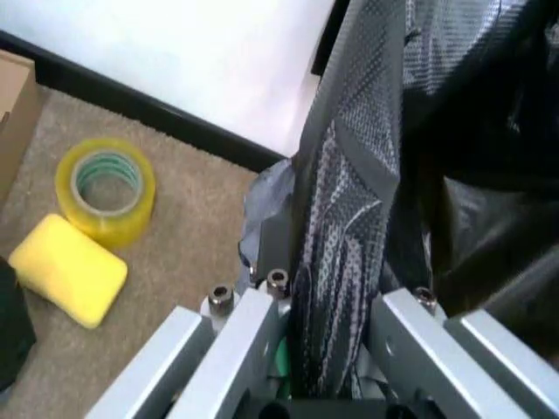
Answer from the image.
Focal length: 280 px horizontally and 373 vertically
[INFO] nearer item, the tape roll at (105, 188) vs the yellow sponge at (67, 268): yellow sponge
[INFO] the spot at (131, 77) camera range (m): 0.443
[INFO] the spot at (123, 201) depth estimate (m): 0.422
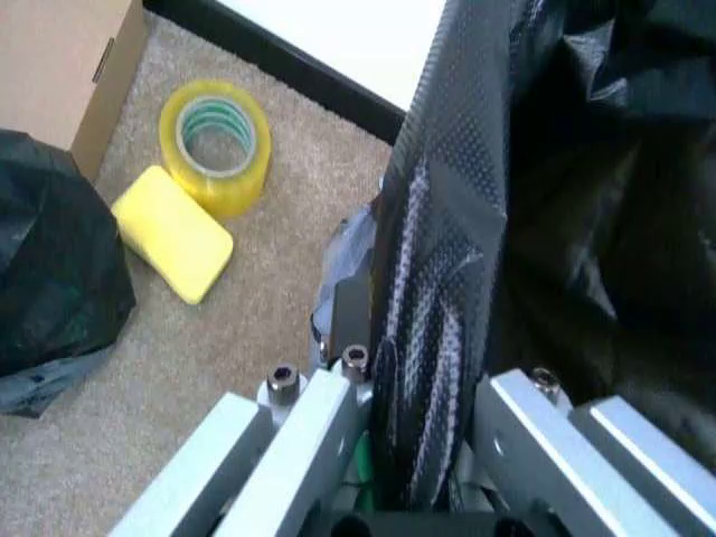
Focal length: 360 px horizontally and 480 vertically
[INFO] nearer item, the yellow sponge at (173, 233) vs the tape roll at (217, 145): yellow sponge
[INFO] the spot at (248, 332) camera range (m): 0.398
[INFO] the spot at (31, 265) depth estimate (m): 0.245
